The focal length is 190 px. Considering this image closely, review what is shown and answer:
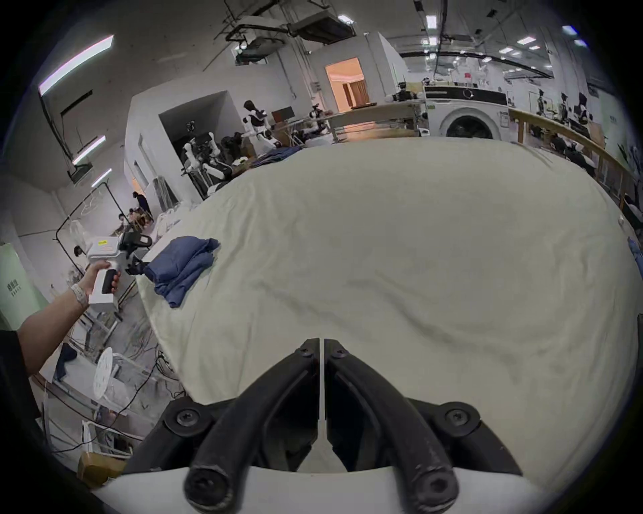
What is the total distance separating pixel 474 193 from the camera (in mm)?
286

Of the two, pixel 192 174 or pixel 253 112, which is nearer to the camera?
pixel 253 112

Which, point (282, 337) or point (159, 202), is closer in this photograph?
point (282, 337)

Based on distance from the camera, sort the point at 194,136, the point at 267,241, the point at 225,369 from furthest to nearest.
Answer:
the point at 194,136
the point at 267,241
the point at 225,369

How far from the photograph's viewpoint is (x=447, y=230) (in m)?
0.241

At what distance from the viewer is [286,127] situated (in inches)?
149.92

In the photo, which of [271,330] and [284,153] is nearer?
[271,330]

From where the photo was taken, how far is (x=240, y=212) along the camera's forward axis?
1.723 feet

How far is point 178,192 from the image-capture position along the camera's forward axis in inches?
120.78

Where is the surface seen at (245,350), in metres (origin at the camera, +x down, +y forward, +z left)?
(0.112, 0.198, 0.091)

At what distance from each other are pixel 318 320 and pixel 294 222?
23.2 cm

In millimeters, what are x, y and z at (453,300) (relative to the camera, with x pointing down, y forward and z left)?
(46, 168, -140)

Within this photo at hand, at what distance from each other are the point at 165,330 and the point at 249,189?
22.85 inches

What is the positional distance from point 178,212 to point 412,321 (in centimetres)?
399.7

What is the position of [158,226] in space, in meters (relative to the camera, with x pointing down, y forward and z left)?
(-0.566, 2.671, 3.030)

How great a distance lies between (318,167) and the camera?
0.643 meters

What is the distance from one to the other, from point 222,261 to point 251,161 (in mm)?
3166

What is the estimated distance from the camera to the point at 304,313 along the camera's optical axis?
0.217 metres

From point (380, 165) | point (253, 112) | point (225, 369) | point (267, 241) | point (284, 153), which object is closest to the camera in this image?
point (225, 369)

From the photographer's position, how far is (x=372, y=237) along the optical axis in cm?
27.8

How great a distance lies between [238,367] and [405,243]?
267 millimetres

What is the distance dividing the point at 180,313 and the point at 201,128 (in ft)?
20.945

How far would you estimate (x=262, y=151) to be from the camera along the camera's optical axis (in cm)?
343.7
